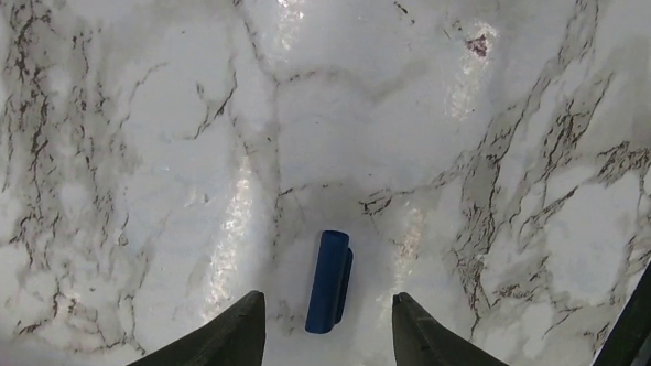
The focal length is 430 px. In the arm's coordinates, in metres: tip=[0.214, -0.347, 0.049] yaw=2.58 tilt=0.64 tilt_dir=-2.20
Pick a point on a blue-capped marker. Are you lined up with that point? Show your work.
Blue-capped marker: pixel (334, 266)
Where the gripper would land if lowered vertically: (328, 282)
Offset right in the picture ≈ 0.002 m
Offset up in the picture ≈ 0.007 m
Picture right, in the arm's axes = (cos(yaw), sin(yaw)) = (cos(2.58), sin(2.58)) = (-0.846, 0.533)
Picture up, in the arm's axes = (-sin(yaw), cos(yaw)) = (-0.533, -0.846)
Move = offset right × picture right + offset up × picture up = 0.002 × (-0.846, 0.533) + 0.007 × (-0.533, -0.846) = (-0.005, -0.005) m
New position = tip + move = (0.214, -0.347) + (-0.005, -0.005) = (0.209, -0.352) m
Length of the move = √((-0.005)² + (-0.005)²) = 0.007 m
Lined up (within 0.02 m)? 0.007 < 0.02, so yes
